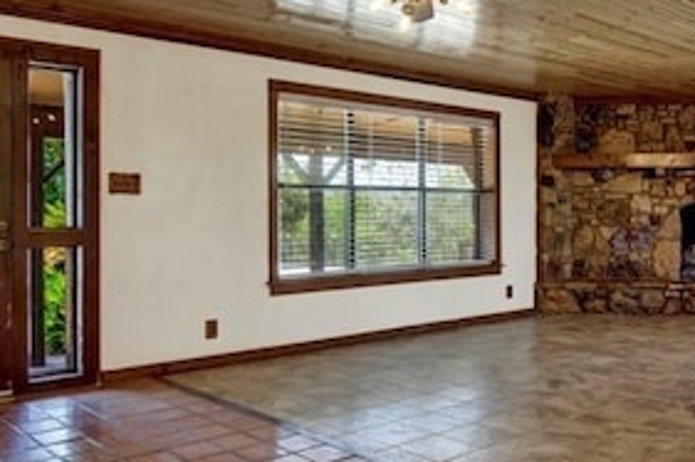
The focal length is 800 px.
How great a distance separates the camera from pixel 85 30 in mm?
5085

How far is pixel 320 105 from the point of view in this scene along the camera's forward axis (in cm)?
659

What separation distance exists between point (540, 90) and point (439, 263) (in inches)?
88.6

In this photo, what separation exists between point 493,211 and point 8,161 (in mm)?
4862

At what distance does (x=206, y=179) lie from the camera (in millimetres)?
5764

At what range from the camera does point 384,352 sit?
255 inches

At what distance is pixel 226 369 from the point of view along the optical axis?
5.76 meters

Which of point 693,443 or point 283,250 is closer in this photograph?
point 693,443

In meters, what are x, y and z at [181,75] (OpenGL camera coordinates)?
(-1.18, 1.11, -5.59)

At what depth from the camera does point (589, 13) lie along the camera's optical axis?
5.13 metres

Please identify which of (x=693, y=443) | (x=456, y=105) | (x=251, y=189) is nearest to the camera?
(x=693, y=443)

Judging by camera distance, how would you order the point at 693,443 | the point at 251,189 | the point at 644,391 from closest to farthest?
the point at 693,443, the point at 644,391, the point at 251,189

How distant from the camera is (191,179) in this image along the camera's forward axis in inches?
224

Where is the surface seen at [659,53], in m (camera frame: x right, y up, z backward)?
(2.50, 1.44, -6.37)

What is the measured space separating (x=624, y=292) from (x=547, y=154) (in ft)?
5.57

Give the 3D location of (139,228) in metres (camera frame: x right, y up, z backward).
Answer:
(-1.42, 0.02, -5.42)

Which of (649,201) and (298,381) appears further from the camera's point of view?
(649,201)

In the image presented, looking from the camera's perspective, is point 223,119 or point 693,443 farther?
point 223,119

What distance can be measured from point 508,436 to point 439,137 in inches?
160

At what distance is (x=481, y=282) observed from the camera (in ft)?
26.3

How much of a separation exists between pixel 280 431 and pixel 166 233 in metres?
1.93

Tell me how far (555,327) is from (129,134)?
4508 millimetres

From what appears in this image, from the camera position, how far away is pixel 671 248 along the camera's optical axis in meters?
8.71
